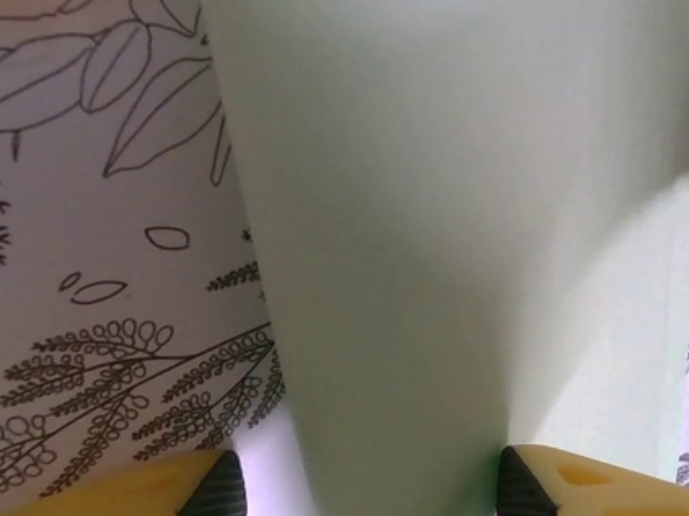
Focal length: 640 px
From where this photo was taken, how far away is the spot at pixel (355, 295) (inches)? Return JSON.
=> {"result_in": 3.4}
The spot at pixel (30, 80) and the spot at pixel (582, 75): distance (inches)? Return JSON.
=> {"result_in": 2.8}
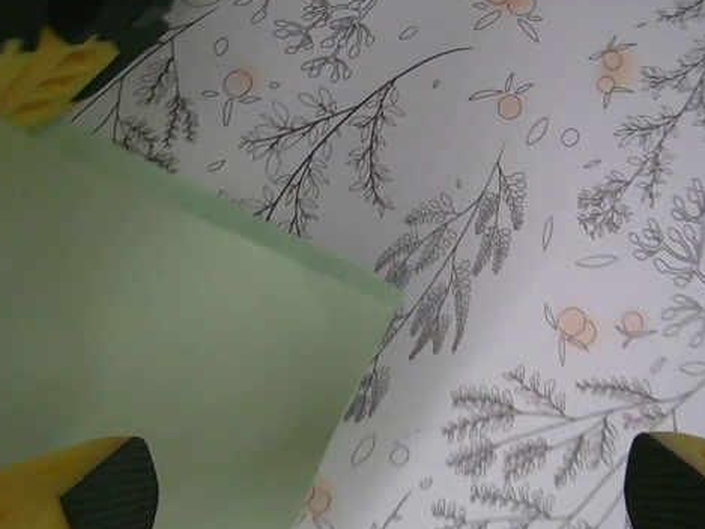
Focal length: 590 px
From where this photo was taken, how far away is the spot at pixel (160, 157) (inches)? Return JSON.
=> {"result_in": 7.4}
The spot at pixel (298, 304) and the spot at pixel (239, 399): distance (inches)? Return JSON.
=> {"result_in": 1.1}
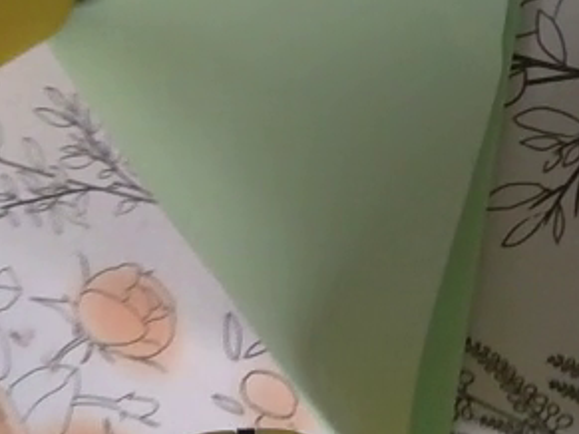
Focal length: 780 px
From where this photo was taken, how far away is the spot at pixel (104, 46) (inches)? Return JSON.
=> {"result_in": 4.2}
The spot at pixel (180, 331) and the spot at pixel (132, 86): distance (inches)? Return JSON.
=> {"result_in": 1.5}
